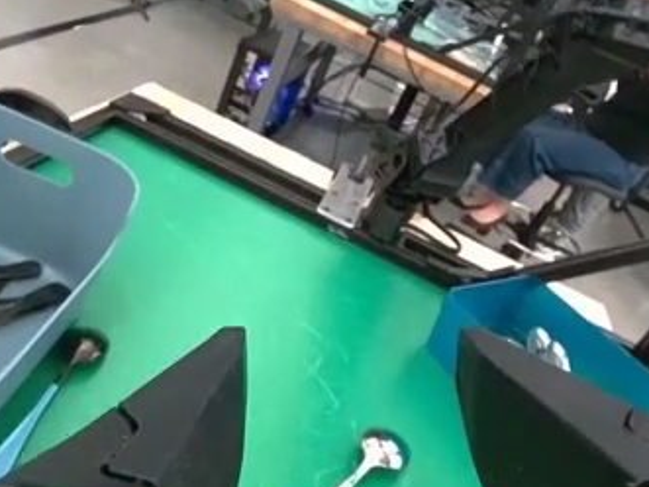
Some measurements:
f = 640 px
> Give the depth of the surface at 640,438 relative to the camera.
68 mm.
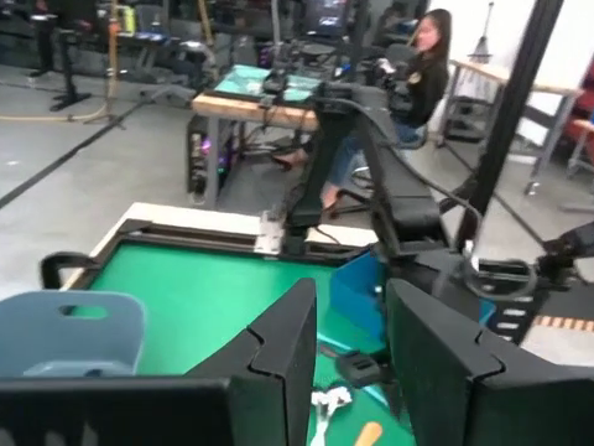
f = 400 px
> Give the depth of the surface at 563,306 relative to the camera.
2171 mm.
